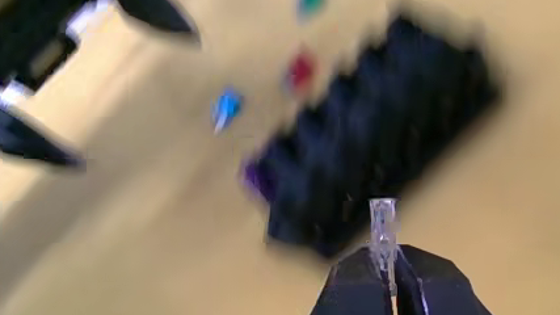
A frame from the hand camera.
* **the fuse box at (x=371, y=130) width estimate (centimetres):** 5.1
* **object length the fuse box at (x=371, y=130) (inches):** 4.2
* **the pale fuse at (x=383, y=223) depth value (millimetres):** 100
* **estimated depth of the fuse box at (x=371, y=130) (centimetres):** 19.5
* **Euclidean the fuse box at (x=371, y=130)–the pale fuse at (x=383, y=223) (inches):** 4.0
